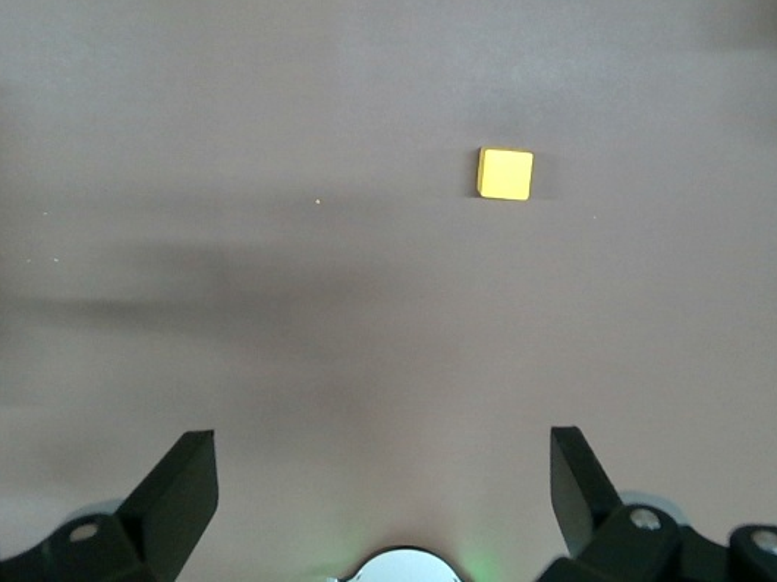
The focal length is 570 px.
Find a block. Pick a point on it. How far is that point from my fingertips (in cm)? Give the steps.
Where the fingertips would meet: pixel (383, 439), depth ≈ 16.4 cm
Block: pixel (503, 173), depth ≈ 59.0 cm
Forward = object depth - fingertip depth = 59.0 - 16.4 = 42.6 cm
Right of the fingertips ≈ 9.6 cm
Down from the fingertips ≈ -12.1 cm
Total distance = √(forward² + right² + down²) = √(42.6² + 9.6² + (-12.1)²) = 45.3 cm
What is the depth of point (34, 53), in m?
0.608
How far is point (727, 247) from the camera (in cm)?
65.0
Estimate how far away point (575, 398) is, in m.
0.689
